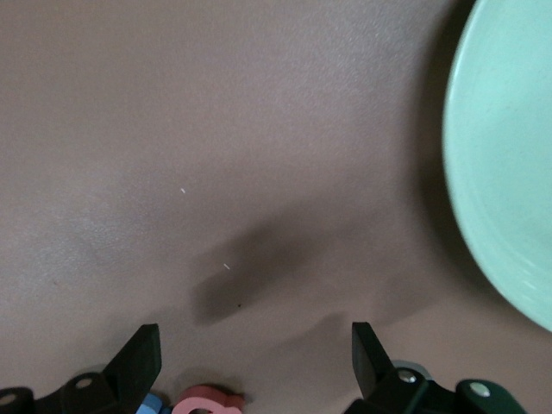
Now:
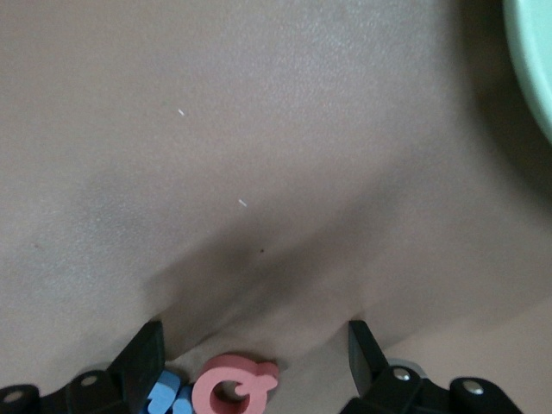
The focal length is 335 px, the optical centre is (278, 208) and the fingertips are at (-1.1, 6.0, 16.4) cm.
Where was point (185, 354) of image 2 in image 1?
[168, 380]
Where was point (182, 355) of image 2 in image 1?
[166, 380]
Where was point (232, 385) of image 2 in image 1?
[205, 412]
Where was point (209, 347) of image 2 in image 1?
[188, 377]
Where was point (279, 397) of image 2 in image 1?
out of view
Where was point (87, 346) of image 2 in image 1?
[80, 353]
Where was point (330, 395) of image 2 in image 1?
out of view
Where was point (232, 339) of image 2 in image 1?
[208, 373]
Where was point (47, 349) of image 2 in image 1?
[42, 353]
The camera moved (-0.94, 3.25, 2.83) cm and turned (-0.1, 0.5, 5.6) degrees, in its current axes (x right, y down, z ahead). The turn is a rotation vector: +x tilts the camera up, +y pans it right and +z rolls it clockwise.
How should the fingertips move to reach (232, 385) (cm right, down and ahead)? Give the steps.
Match in image 1: (205, 412)
Lens distortion: small
Corrected for the turn = (205, 412) rotated by (0.1, -0.5, -5.6) degrees = (222, 418)
Disparity in y = 418 - 385 = 33 px
Pixels from centre = 418 - 208 = 210 px
Depth = (focal length × move down - pixels from centre × move ahead) / disparity = (335 × 3.25 - 210 × 2.83) / 33 = (1088.75 - 594.3) / 33 = 494.45 / 33 = 15.0 cm
Right of the camera = (x - centre x) × depth / focal length = (232 - 278) × 15.0 / 335 = -2.1 cm
Down from the camera = (y - centre y) × depth / focal length = (385 - 208) × 15.0 / 335 = 7.9 cm
Offset = (right, down, depth) - fingertips = (-2.1, 7.9, 15.0) - (-1.1, 6.0, 16.4) = (-1.0, 1.9, -1.4) cm
Is that point where the fingertips would close? no
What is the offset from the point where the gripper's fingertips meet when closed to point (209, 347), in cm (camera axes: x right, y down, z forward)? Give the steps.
Match in image 1: (188, 377)
Lens distortion: small
Corrected for the turn = (188, 377) rotated by (0.1, -0.5, -5.6) degrees = (202, 385)
Disparity in y = 385 - 347 = 38 px
Pixels from centre = 385 - 208 = 177 px
Depth = (focal length × move down - pixels from centre × move ahead) / disparity = (335 × 3.25 - 177 × 2.83) / 38 = (1088.75 - 500.91) / 38 = 587.84 / 38 = 15.5 cm
Right of the camera = (x - centre x) × depth / focal length = (209 - 278) × 15.5 / 335 = -3.2 cm
Down from the camera = (y - centre y) × depth / focal length = (347 - 208) × 15.5 / 335 = 6.4 cm
Offset = (right, down, depth) - fingertips = (-3.2, 6.4, 15.5) - (-1.1, 6.0, 16.4) = (-2.1, 0.4, -0.9) cm
Is that point where the fingertips would close? maybe
